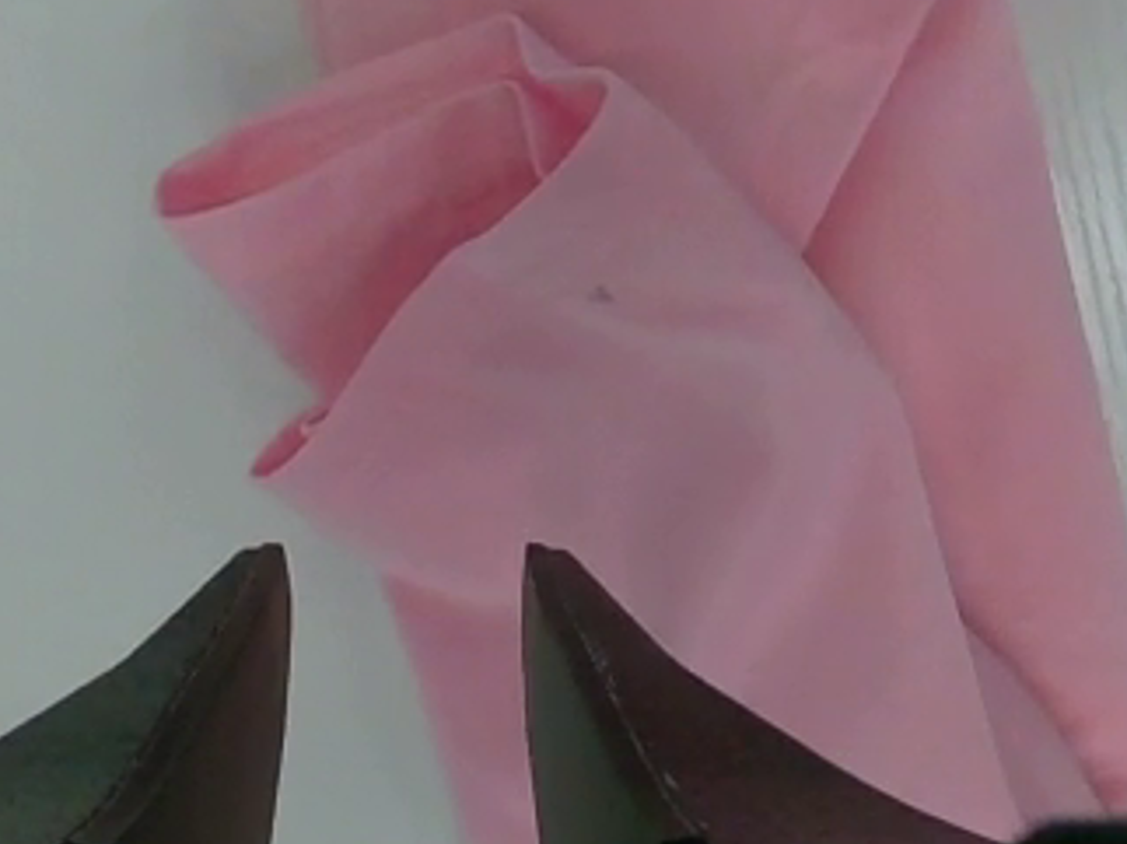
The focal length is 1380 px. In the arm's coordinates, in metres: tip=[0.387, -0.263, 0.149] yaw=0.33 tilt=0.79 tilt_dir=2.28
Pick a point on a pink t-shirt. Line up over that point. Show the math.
Pink t-shirt: pixel (691, 358)
Where the gripper would land: (615, 418)
Offset right in the picture ≈ 0.013 m
Offset up in the picture ≈ 0.011 m
Picture right, in the arm's axes = (cos(yaw), sin(yaw)) = (cos(0.33), sin(0.33)) = (0.946, 0.324)
Picture up, in the arm's axes = (-sin(yaw), cos(yaw)) = (-0.324, 0.946)
Move = offset right · picture right + offset up · picture up = 0.013 · (0.946, 0.324) + 0.011 · (-0.324, 0.946) = (0.009, 0.015) m
New position = tip + move = (0.387, -0.263) + (0.009, 0.015) = (0.396, -0.248) m
Distance to move = √(0.009² + 0.015²) = 0.017 m
Lined up to begin with (within 0.02 m)? 0.017 < 0.02, so yes
